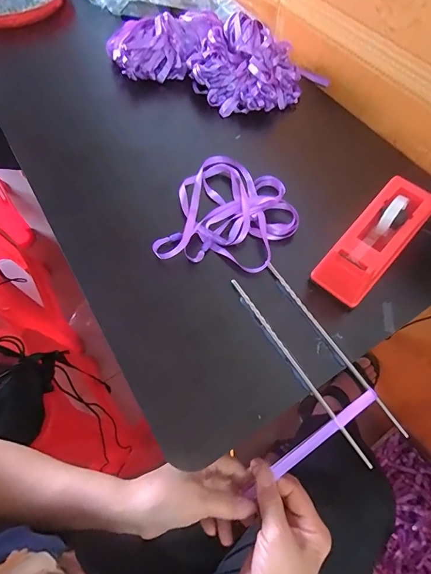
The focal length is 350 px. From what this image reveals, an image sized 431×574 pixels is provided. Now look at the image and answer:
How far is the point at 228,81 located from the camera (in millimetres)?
548

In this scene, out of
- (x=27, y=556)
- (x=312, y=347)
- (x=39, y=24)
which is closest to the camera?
(x=27, y=556)

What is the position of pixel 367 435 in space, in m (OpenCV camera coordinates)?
(0.391, 0.380, 0.907)

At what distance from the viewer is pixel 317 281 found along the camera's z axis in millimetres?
394

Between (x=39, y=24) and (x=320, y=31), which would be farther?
(x=39, y=24)

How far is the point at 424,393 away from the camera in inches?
33.21

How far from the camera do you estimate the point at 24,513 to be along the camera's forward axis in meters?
0.326

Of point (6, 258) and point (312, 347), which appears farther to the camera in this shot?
point (6, 258)

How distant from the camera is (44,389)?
0.612 meters

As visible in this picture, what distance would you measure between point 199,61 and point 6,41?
499mm

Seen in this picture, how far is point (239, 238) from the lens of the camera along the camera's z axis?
42.0 centimetres

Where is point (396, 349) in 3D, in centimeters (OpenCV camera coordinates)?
(44.9, 15.4, 86.7)

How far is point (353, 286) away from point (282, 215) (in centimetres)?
15.0

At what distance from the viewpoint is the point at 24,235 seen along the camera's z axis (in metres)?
1.391

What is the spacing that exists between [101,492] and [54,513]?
0.152 feet

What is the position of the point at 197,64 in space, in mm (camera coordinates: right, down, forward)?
(-29, -357, 544)

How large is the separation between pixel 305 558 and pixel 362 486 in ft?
0.499

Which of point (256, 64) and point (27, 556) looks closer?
point (27, 556)

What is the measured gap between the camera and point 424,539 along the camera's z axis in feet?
2.628

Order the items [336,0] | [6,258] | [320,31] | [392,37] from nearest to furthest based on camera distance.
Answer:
1. [392,37]
2. [336,0]
3. [320,31]
4. [6,258]

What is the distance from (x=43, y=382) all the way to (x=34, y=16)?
0.720m

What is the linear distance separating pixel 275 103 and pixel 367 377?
68.7cm

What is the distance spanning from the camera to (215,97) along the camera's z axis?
558 mm
